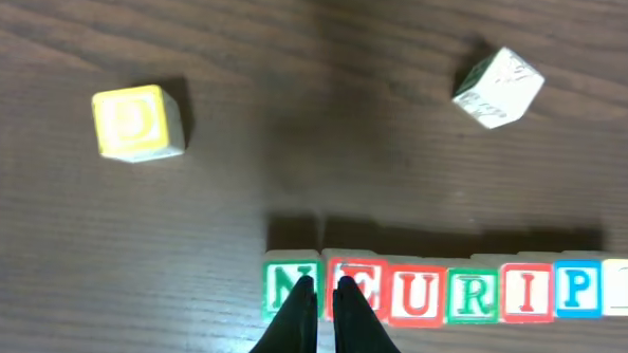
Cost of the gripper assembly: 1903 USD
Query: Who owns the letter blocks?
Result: Can't tell from the photo
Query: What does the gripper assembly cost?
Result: 1903 USD
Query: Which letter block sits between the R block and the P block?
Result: The I block
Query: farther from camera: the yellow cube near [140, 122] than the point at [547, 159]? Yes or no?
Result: No
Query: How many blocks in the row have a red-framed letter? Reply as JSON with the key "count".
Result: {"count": 3}
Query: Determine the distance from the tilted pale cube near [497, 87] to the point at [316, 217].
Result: Best guess: 12.2 cm.
